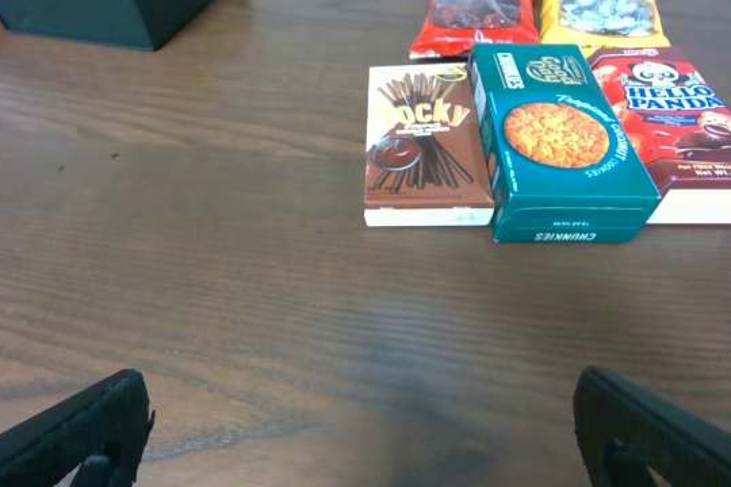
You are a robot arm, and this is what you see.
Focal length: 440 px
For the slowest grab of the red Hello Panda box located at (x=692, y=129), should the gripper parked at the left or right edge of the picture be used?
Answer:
left
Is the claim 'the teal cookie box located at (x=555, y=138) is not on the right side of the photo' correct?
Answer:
no
